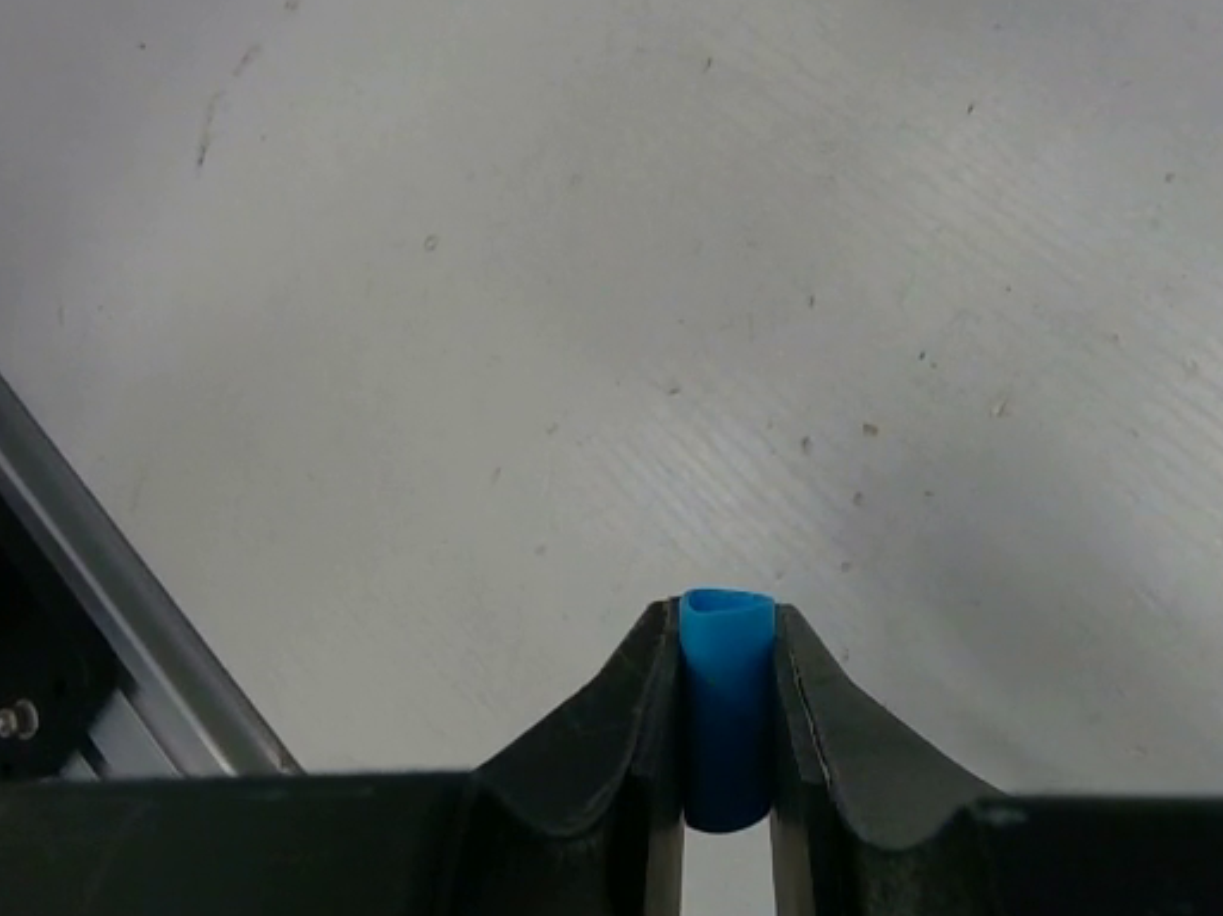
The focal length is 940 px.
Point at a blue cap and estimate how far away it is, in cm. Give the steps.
Location: (721, 721)
Opposite edges: (728, 590), (728, 831)
Size in the image = 831 - 590 = 241 px
Real size: about 3.2 cm
Distance = focal length * real size / size in the image = 940 * 3.2 / 241 = 12.5 cm
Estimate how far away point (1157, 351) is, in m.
0.19
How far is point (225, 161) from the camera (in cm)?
28.9
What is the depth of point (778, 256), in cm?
22.2
